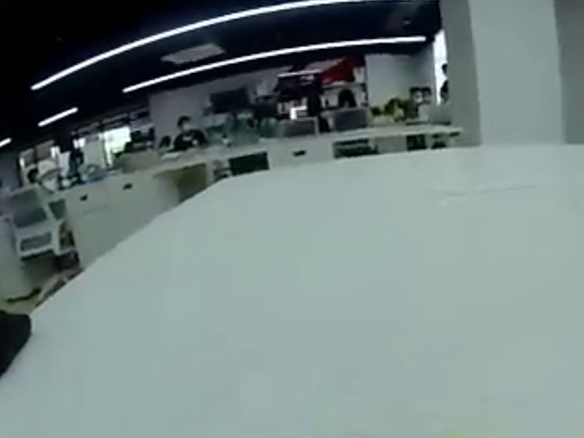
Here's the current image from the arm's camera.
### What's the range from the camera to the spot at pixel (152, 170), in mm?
Approx. 2491 mm.

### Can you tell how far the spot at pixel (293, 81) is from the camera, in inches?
Approx. 201.6 in.

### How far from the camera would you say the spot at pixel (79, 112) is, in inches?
Approx. 209.5 in.

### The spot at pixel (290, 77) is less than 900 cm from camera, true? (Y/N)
Y.

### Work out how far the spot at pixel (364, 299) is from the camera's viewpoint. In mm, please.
Approx. 232 mm.

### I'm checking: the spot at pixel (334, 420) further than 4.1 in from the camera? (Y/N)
Y.

